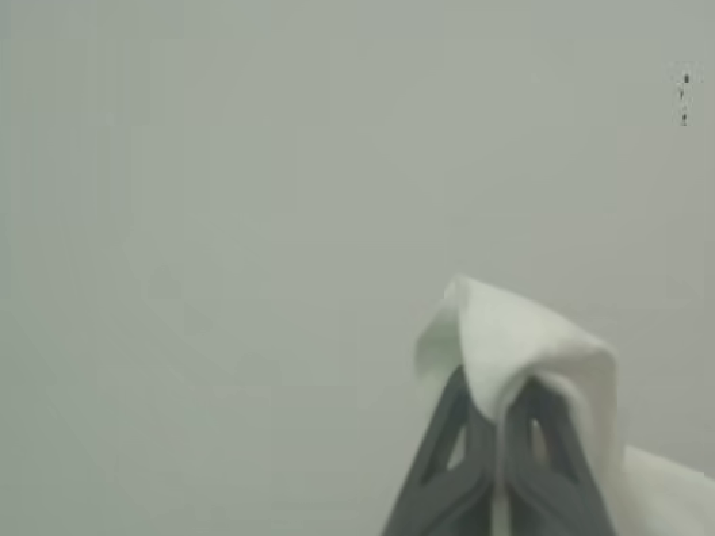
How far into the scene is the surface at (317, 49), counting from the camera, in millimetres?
492 millimetres.
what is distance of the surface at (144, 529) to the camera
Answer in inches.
20.6 inches.
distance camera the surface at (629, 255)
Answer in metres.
0.451 metres.
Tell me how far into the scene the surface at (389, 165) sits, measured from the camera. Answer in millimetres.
485 millimetres.
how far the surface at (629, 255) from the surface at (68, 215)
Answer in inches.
15.6 inches.
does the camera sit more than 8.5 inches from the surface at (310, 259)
Yes.
